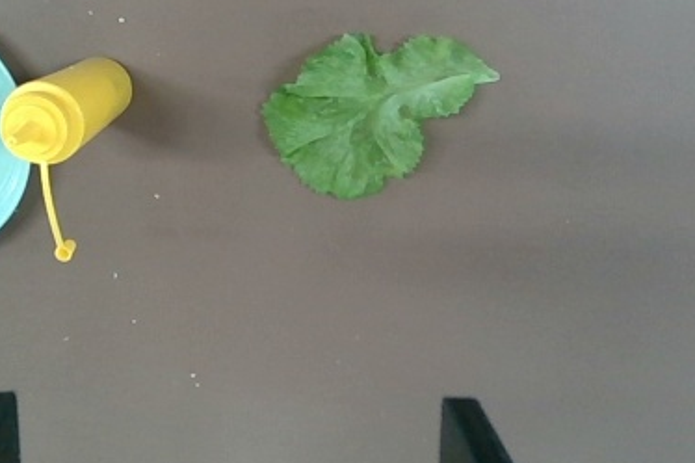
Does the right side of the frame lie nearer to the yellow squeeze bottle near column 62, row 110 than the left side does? No
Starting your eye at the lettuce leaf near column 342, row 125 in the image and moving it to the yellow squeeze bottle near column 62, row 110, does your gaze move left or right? Left
